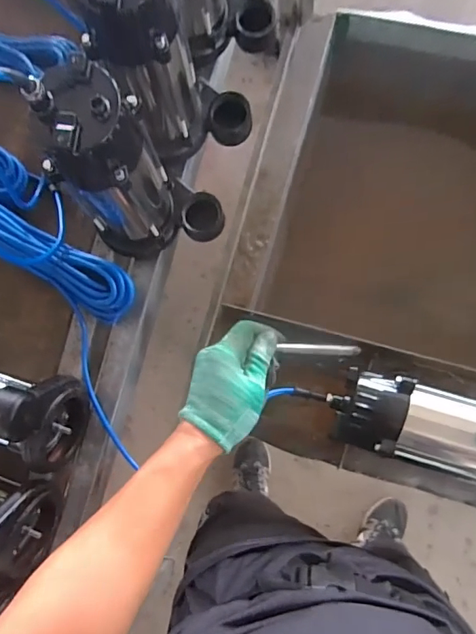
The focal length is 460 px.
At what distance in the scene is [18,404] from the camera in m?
0.46

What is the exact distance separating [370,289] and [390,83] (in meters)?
0.32

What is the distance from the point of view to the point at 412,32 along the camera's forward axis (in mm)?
711

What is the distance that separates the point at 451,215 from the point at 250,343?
1.598ft

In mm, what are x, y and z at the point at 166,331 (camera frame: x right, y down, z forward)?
(-215, 54, 1381)

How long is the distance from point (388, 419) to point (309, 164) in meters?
0.52

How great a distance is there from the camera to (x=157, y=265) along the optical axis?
653mm

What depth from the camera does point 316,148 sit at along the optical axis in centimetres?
85.1

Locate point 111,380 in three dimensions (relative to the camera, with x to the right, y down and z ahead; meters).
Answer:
(-0.173, 0.090, 0.621)

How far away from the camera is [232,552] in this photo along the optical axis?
0.50 meters

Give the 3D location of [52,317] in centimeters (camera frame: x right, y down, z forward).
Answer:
(-26.2, 0.4, 65.3)

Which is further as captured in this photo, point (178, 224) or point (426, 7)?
point (426, 7)

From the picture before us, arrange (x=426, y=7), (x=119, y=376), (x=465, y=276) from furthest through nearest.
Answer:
(x=426, y=7) → (x=465, y=276) → (x=119, y=376)

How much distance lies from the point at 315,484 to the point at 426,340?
27.16 inches

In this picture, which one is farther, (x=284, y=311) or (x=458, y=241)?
(x=284, y=311)

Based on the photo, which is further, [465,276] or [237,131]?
[465,276]

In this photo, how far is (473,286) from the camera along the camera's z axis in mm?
768

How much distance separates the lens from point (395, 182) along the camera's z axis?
2.701ft

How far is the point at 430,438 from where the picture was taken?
49.7cm

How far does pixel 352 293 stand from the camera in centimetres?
86.2

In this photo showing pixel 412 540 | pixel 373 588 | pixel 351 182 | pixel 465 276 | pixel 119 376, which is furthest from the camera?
pixel 412 540

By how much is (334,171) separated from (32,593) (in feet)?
2.52

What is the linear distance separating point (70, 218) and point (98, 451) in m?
0.34
